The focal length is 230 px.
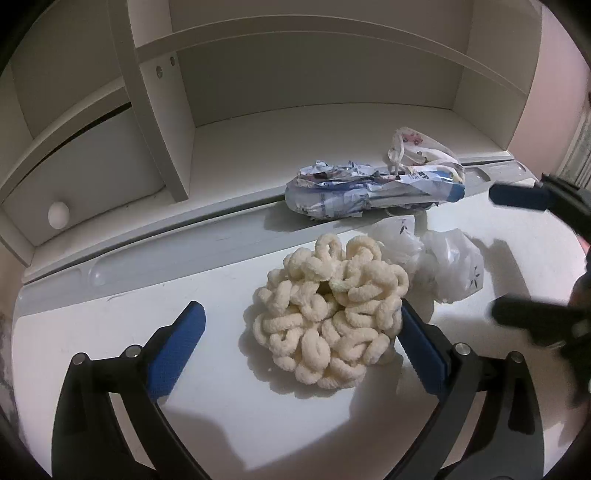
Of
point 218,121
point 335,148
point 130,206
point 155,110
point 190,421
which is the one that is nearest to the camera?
point 190,421

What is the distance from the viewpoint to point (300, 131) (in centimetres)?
25.4

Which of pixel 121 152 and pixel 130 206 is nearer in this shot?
pixel 121 152

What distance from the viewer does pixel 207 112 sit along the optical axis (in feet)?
0.821

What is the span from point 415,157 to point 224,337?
0.784 ft

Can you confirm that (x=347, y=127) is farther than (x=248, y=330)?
Yes

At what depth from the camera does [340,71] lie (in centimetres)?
25.3

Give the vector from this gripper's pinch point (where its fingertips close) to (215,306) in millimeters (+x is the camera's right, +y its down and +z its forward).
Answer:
(-51, 8, 4)

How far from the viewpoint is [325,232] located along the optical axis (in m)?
0.166

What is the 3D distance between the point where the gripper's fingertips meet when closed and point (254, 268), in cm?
3.7

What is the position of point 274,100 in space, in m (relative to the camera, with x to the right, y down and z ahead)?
(-0.029, -0.190, 0.267)

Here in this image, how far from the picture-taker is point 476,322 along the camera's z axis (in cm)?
12.0

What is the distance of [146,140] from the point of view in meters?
0.136

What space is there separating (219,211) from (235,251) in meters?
0.043

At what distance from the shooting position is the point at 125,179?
15.5 cm

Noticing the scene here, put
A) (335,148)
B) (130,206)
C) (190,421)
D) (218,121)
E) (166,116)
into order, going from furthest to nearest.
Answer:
(218,121), (335,148), (130,206), (166,116), (190,421)

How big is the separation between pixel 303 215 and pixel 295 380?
11.9 centimetres

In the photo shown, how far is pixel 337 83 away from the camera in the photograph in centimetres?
26.8

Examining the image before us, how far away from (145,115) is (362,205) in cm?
17.5

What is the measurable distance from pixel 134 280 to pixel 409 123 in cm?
39.6

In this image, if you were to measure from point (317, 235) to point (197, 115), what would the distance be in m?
0.234

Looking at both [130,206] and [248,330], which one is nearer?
[248,330]

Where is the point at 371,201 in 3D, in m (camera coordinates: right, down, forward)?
(0.055, -0.028, 0.159)

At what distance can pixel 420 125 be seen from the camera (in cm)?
29.0

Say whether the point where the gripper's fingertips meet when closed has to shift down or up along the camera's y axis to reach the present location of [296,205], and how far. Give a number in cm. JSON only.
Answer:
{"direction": "up", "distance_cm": 6.0}

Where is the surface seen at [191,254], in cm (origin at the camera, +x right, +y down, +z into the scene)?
(-7.8, 1.1, 15.7)

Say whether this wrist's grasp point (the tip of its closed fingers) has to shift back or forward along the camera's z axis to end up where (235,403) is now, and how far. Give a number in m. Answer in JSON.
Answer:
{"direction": "back", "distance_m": 0.030}
